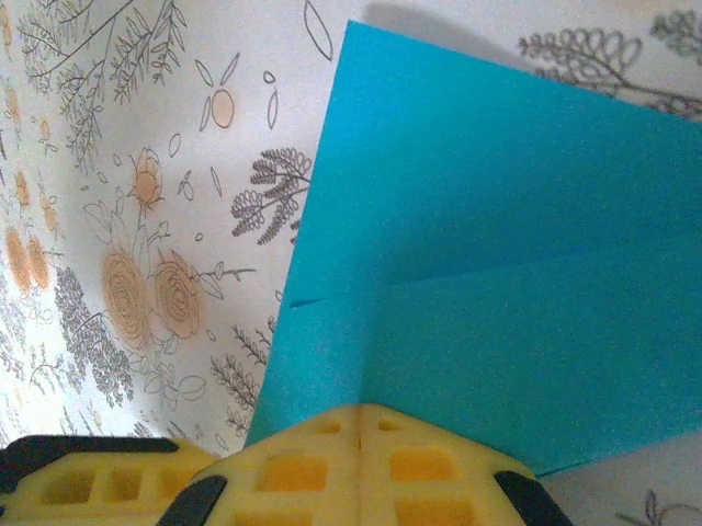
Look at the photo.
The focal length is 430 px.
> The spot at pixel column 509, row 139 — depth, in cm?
6.2
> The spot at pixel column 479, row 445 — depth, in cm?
7.1
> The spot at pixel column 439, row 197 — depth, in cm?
7.1
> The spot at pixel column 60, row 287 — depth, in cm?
21.4
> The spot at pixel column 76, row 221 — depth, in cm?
18.3
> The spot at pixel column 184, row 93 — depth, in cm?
11.5
